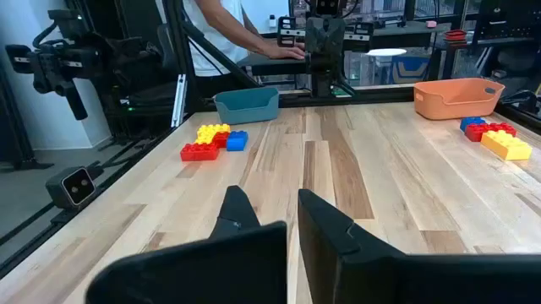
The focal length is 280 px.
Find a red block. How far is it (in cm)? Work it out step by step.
Position in the image: (196, 152)
Endpoints: (180, 152), (218, 152)
Size in the image = 218 − 180 = 38 px
Actual size ≈ 7.0 cm
Distance from the camera = focal length × actual size ÷ size in the image = 280 × 7.0 ÷ 38 = 51.6 cm
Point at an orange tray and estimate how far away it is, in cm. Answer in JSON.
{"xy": [436, 105], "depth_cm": 55.9}
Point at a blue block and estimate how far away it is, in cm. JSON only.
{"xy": [237, 139], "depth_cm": 52.4}
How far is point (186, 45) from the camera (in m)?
0.707
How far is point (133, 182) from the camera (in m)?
0.453
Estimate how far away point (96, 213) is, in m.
0.385
